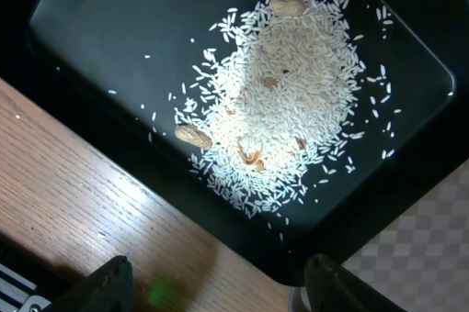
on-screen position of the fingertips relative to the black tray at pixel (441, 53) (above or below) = Below
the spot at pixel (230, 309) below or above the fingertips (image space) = Below
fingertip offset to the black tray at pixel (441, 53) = Right 14.2 cm / up 5.4 cm / forward 12.7 cm
